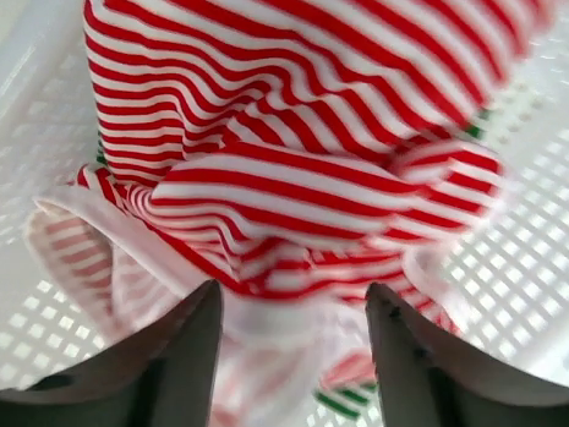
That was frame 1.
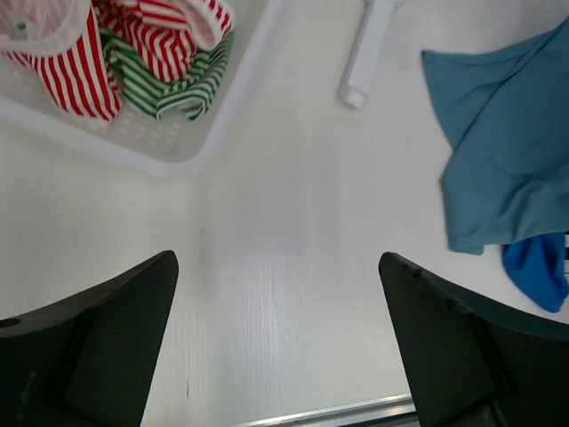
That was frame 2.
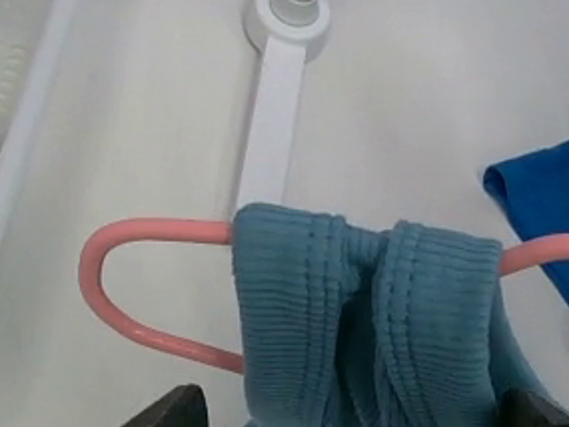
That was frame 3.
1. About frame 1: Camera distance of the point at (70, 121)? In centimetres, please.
21.2
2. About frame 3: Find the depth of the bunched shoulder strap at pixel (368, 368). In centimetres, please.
14.6
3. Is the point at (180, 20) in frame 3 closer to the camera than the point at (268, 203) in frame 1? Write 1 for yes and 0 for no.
0
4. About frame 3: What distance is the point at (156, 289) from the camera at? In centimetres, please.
49.0
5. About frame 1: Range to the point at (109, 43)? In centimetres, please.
15.6
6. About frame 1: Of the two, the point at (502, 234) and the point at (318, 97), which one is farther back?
point at (502, 234)
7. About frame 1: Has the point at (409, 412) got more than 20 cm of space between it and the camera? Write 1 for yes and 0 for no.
0
